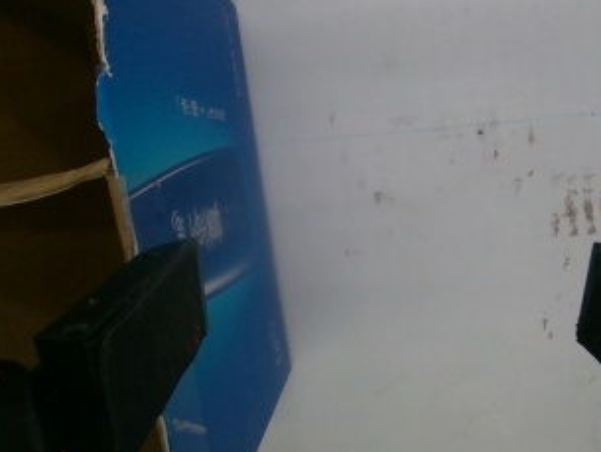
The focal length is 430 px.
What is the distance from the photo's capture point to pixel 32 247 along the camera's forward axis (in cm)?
22.0

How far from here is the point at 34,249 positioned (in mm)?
221

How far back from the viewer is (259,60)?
27.5 centimetres

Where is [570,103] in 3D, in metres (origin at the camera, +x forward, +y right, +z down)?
(0.247, 0.167, -0.076)

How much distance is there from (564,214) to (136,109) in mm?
254

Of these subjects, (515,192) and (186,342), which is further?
(515,192)

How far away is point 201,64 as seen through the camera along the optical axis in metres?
0.202

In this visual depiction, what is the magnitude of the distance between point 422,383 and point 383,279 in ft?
0.274

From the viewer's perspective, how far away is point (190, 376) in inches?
6.32

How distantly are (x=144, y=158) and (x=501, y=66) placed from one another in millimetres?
217

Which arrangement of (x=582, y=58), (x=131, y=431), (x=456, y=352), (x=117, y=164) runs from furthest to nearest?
(x=456, y=352) → (x=582, y=58) → (x=117, y=164) → (x=131, y=431)

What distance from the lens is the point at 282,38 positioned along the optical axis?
270mm

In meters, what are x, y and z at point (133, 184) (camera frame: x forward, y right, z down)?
(0.136, -0.050, -0.013)

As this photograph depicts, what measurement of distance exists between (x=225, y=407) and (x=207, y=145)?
0.381ft

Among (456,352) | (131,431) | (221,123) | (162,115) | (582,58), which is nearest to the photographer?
(131,431)

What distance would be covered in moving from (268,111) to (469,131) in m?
0.129

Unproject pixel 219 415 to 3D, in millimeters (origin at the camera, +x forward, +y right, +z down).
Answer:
(183, -33, 79)

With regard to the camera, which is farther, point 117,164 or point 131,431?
point 117,164

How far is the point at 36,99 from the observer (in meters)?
0.237

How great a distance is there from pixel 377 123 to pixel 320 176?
0.050 m

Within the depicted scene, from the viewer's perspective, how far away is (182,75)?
0.587 feet

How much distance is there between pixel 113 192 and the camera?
0.130 metres

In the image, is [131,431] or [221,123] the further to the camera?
[221,123]
